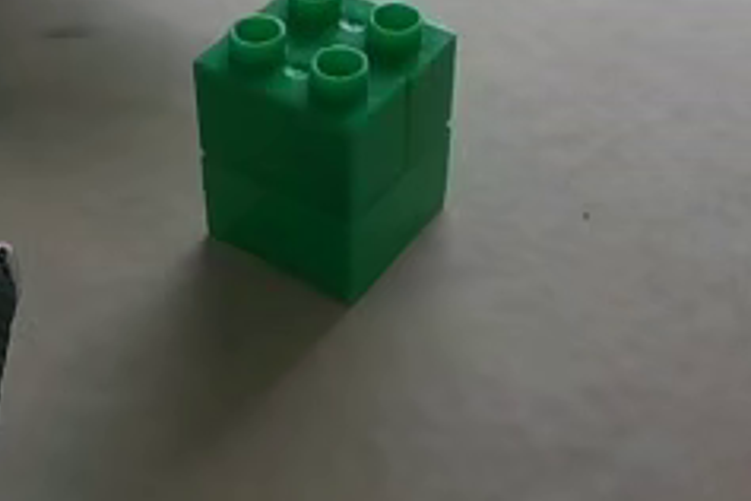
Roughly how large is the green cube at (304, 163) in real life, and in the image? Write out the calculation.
Real size ≈ 4.8 cm
Opposite edges: (260, 255), (382, 4)
Size in the image = √((382 - 260)² + (255 - 4)²) = 279 px
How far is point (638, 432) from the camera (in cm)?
19.1
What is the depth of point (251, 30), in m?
0.201
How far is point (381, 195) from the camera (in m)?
0.203
